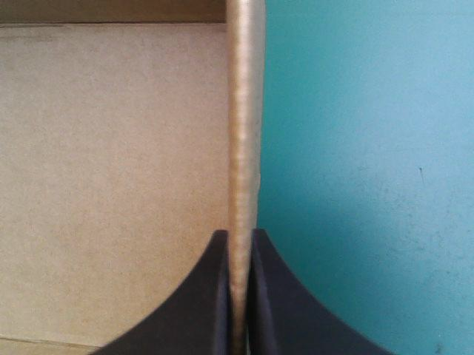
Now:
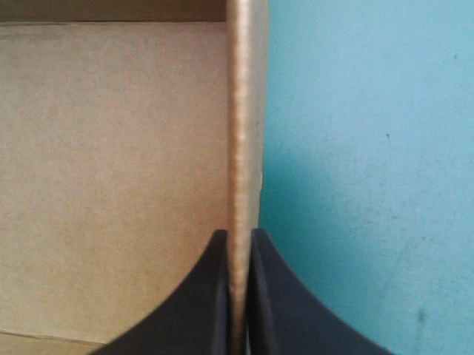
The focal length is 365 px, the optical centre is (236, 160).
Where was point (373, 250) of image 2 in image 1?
[396, 278]
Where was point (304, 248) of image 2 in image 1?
[329, 268]
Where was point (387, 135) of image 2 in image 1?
[420, 169]
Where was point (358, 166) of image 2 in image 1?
[388, 196]
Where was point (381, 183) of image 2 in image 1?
[409, 214]
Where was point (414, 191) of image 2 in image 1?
[442, 226]
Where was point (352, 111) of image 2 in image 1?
[387, 143]
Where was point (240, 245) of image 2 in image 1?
moved
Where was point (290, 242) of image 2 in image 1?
[316, 260]
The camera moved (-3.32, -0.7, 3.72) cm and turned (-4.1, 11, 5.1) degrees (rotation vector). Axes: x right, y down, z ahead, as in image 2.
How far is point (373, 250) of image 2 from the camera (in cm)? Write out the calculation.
Same point in image 1: (396, 278)
Lens distortion: small
Without the rotation = (396, 278) rotated by (4.1, -11, -5.1) degrees = (324, 233)
Shift in x = 324 - 373 = -49 px
Pixels from centre = 324 - 236 = 88 px
Depth = (focal length * move right - pixels from centre * move ahead) / shift = (365 * (-3.32) - 88 * 3.72) / (-49) = (-1211.8 - 327.36) / (-49) = -1539.16 / (-49) = 31.4 cm
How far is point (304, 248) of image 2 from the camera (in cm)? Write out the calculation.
Same point in image 1: (329, 268)
Lens distortion: small
Without the rotation = (329, 268) rotated by (4.1, -11, -5.1) degrees = (264, 232)
Shift in x = 264 - 304 = -40 px
Pixels from centre = 264 - 236 = 28 px
Depth = (focal length * move right - pixels from centre * move ahead) / shift = (365 * (-3.32) - 28 * 3.72) / (-40) = (-1211.8 - 104.16) / (-40) = -1315.96 / (-40) = 32.9 cm
